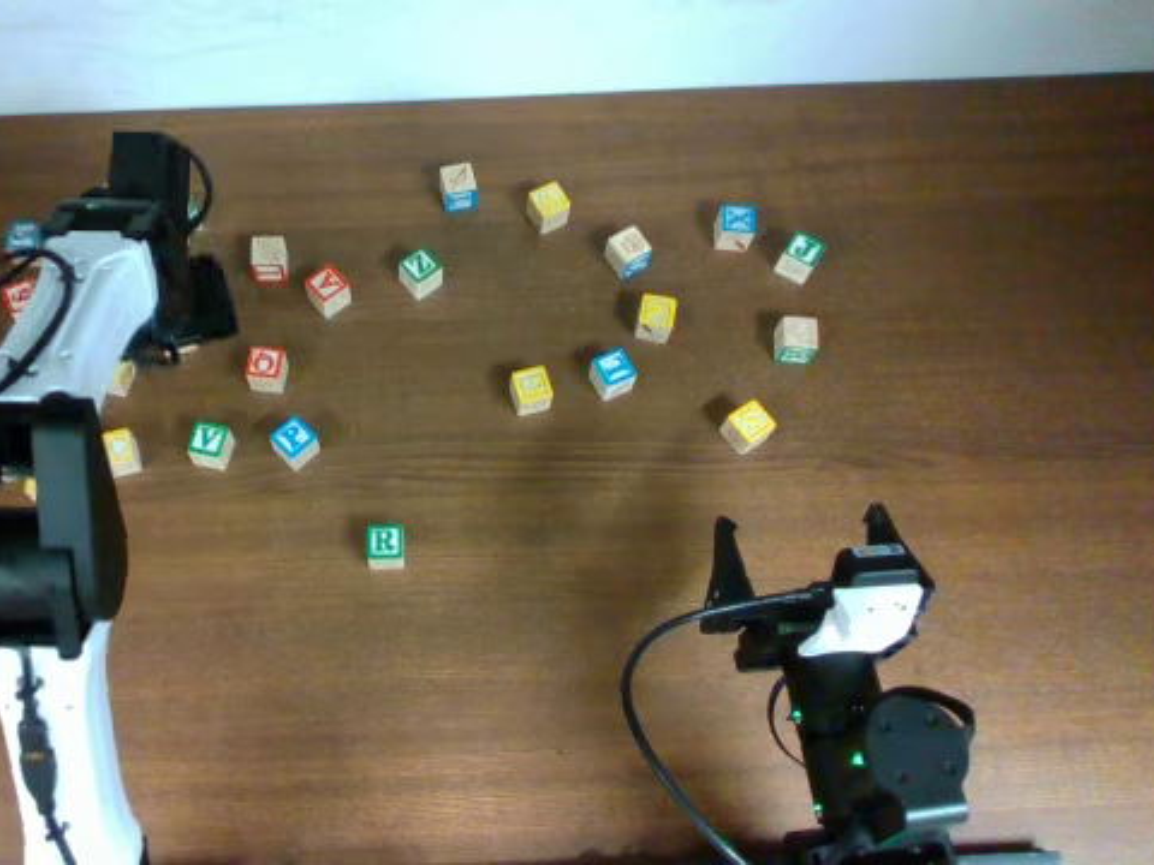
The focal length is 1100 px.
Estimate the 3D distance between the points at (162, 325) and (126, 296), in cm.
18.4
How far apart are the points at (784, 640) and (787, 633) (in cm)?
0.5
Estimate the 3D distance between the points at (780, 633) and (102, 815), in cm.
43.2
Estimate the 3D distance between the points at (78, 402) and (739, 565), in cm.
43.6
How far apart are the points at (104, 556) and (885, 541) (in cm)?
51.1
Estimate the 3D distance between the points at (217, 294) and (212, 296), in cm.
0.4
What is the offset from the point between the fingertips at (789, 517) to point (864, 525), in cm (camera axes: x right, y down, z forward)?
4.9, 0.4, -0.9
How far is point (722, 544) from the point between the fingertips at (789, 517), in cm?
5.8
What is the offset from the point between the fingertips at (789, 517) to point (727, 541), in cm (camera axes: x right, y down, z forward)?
-5.2, 1.4, -2.7
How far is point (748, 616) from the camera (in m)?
0.715
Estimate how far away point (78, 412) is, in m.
0.547
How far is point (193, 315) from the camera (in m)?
0.898
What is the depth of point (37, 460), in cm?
54.7
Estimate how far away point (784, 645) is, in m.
0.707
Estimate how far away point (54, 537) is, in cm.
55.5
